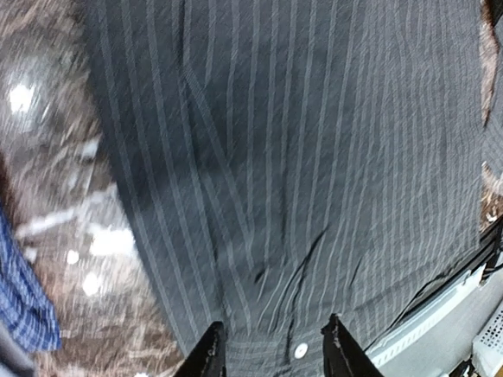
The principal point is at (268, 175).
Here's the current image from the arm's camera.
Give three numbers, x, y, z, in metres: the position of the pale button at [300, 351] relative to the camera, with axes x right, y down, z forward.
(0.026, 0.145, 0.215)
